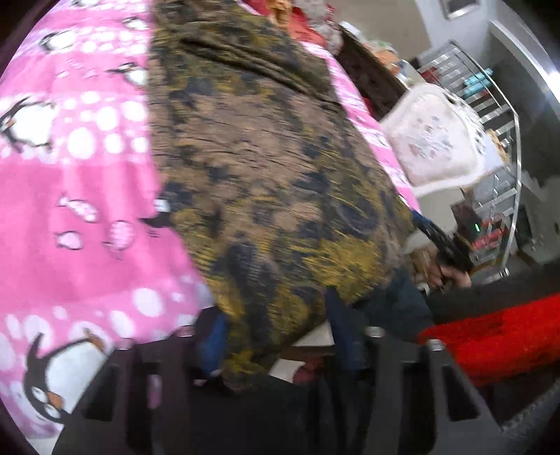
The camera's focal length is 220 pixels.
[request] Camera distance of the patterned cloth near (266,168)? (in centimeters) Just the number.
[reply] 17.0
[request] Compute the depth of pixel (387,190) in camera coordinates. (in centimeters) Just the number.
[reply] 38.7
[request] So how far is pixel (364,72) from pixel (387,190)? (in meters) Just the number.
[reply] 1.288
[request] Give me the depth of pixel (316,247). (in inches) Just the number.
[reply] 6.6
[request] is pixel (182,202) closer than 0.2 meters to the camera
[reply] yes
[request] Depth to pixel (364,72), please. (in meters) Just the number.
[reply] 1.080
